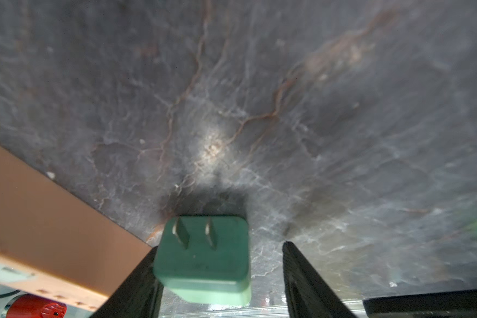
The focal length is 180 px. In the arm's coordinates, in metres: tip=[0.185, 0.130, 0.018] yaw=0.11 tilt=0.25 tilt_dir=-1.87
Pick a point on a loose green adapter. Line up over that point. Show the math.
Loose green adapter: pixel (205, 270)
Where the gripper would land: (223, 261)
Gap right in the image ≈ -0.006 m
Gap up in the image ≈ 0.022 m (measured in the arm's xy plane; from this camera angle, the point appears below the landing spot)
Image right, in the arm's axes = (cos(yaw), sin(yaw)) = (cos(0.11), sin(0.11)) = (0.994, 0.110)
Image up, in the arm's axes = (-sin(yaw), cos(yaw)) = (-0.110, 0.994)
Move = gap right × image right + gap up × image up = -0.006 × (0.994, 0.110) + 0.022 × (-0.110, 0.994) = (-0.008, 0.021) m
New position = tip + move = (0.185, 0.130) + (-0.008, 0.021) = (0.177, 0.151) m
Distance to move = √((-0.008)² + 0.021²) = 0.022 m
Lined up to begin with (within 0.02 m)? 0.022 ≥ 0.02, so no
